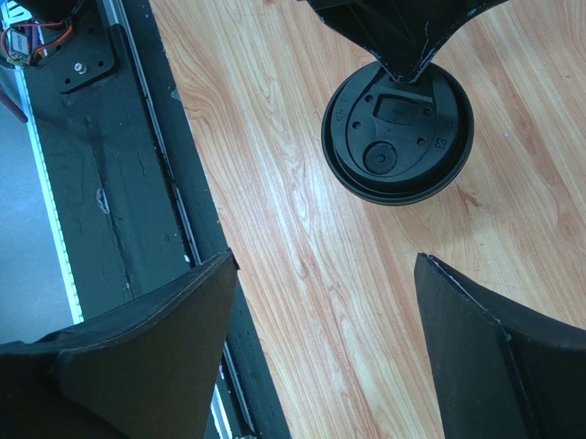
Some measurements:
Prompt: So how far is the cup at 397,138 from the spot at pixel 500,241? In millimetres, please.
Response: Roughly 143 millimetres

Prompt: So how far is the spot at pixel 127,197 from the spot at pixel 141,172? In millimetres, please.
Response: Roughly 28 millimetres

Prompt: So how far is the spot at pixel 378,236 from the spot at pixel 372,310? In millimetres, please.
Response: Roughly 60 millimetres

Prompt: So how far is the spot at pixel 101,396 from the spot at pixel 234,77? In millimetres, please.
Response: Roughly 349 millimetres

